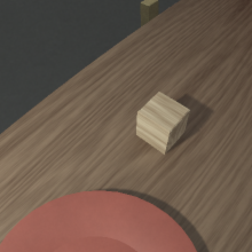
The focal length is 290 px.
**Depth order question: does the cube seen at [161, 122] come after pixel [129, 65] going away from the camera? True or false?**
false

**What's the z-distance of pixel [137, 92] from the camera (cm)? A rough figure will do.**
39 cm

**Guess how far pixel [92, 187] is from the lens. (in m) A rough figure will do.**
0.30 m

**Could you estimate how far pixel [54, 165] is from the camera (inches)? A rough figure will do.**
13 in

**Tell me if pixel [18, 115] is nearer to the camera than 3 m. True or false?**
true

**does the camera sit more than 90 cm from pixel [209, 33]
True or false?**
false

